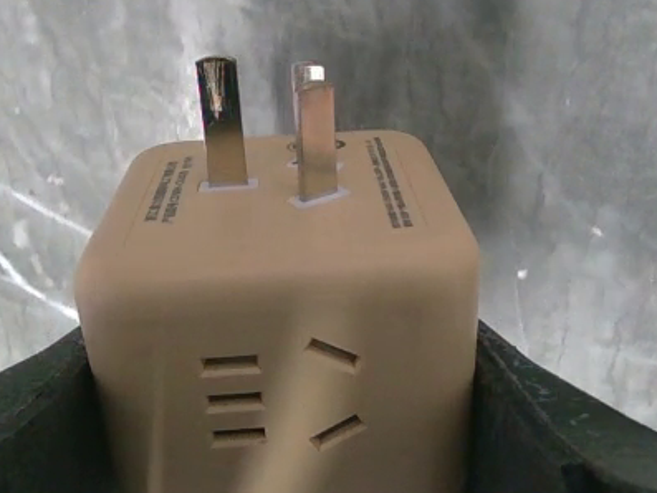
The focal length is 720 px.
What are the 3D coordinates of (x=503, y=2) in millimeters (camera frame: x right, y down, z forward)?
(35, -49, 143)

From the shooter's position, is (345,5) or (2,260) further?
(2,260)

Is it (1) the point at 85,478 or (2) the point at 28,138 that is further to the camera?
(2) the point at 28,138

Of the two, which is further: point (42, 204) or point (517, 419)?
point (42, 204)

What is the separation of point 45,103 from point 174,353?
10.9 centimetres

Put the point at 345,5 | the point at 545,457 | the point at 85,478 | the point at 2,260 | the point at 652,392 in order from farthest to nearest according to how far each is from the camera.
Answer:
the point at 2,260
the point at 652,392
the point at 345,5
the point at 85,478
the point at 545,457

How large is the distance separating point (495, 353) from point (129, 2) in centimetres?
11.3

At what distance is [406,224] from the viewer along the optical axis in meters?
0.101

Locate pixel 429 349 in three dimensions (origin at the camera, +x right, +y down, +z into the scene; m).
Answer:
(0.014, 0.014, 0.100)

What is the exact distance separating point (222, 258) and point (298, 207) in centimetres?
1.7

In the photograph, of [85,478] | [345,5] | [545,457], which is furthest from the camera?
[345,5]

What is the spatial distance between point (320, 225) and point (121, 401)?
3.7 centimetres

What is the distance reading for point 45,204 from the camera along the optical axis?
0.638 feet

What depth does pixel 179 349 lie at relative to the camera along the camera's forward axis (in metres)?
0.097

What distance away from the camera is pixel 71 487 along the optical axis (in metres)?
0.099

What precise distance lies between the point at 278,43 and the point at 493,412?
0.095m

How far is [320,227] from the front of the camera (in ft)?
0.333

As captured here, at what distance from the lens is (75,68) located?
0.172 meters

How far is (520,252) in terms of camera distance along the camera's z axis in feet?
0.554

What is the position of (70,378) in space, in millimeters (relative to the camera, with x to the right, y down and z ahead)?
(-36, 18, 100)

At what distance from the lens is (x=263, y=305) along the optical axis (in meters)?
0.095

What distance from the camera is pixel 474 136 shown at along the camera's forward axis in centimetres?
15.8

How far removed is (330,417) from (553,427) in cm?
3.3
